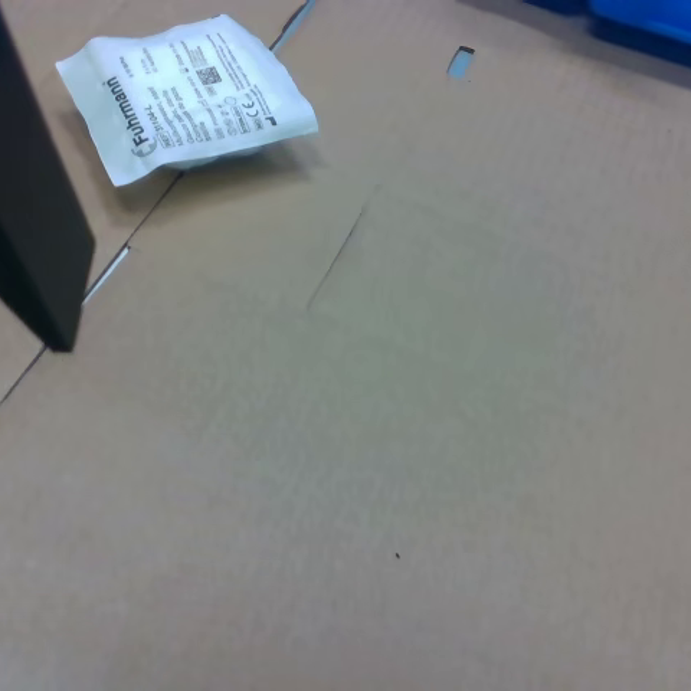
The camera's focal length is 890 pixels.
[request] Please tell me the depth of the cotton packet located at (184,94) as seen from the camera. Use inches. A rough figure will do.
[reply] 14 inches
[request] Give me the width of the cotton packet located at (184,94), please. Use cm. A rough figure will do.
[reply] 8 centimeters
